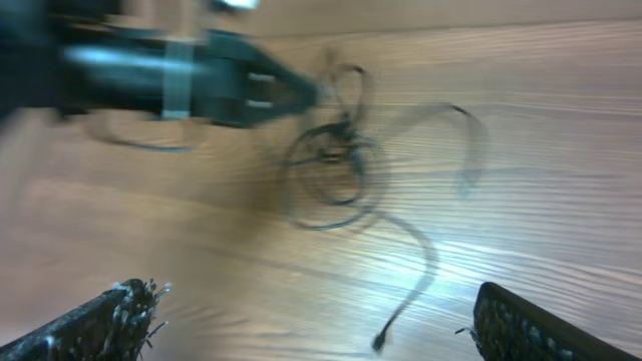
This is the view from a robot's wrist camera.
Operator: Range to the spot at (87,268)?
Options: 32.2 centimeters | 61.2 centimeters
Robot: 61.2 centimeters
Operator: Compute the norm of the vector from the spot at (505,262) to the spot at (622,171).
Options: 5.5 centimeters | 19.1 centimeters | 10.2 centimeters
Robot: 19.1 centimeters
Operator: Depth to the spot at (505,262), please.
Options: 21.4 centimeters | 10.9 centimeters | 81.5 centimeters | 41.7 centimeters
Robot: 41.7 centimeters
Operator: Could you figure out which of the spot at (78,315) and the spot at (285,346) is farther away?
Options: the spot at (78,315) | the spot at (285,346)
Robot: the spot at (285,346)
